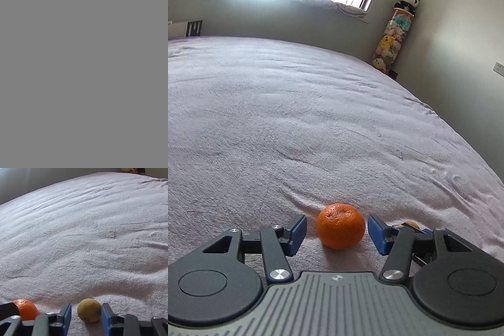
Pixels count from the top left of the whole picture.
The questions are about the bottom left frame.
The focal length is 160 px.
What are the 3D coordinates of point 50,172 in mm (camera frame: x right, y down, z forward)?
(-435, -1049, 1911)

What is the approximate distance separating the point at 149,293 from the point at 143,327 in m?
0.112

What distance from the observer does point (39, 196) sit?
0.930 m

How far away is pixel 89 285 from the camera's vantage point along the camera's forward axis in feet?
0.706

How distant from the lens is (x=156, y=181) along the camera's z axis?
2.363 feet

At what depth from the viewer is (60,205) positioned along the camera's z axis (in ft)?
2.058

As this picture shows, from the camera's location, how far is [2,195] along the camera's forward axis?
1868 mm

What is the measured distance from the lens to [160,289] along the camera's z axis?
18.1 cm

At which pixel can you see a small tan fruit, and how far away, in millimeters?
(88, 310), 158 millimeters

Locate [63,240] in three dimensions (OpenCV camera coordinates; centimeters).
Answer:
(-4.4, -2.6, 34.8)

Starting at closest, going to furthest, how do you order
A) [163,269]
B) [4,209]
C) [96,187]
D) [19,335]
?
1. [19,335]
2. [163,269]
3. [96,187]
4. [4,209]

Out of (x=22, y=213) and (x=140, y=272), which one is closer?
(x=140, y=272)

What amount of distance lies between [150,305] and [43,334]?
138 mm

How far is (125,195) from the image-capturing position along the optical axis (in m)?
0.554

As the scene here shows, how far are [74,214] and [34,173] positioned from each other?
1779mm

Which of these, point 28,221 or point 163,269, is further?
point 28,221

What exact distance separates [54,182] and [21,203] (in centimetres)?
120.9

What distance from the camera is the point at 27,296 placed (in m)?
0.225
